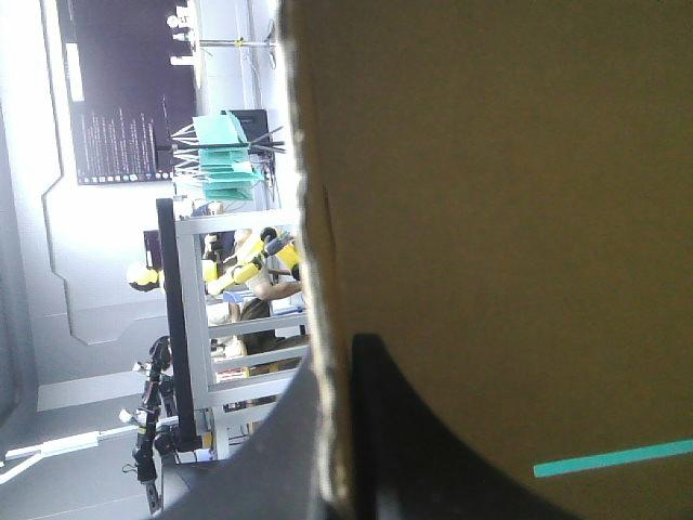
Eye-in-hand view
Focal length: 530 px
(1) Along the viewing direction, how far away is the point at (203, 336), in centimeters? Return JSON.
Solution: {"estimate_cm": 201.1}
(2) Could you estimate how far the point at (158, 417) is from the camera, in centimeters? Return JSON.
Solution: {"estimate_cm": 219.1}
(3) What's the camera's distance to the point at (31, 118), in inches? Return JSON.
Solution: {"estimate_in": 218.5}
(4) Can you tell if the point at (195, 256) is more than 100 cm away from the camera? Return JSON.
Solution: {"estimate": true}
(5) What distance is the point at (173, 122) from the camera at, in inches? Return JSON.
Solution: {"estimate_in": 228.2}
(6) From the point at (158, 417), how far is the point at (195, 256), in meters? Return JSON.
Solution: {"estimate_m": 0.735}
